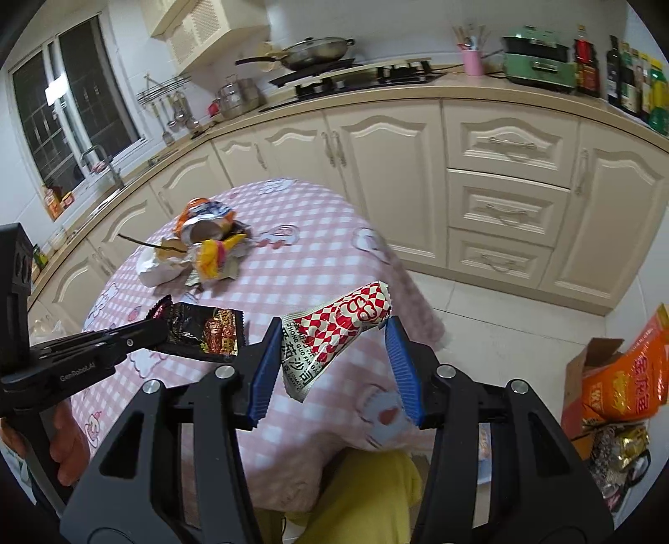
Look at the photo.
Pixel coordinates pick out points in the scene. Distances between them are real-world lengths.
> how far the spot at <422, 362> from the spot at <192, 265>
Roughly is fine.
About 32 cm.
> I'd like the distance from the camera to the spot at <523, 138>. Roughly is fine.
About 50 cm.
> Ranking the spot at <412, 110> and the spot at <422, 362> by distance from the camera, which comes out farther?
The spot at <412, 110>.
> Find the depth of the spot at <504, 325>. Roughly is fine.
About 81 cm.
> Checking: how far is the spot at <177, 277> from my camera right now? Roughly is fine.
About 33 cm.
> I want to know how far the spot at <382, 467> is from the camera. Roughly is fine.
About 28 cm.
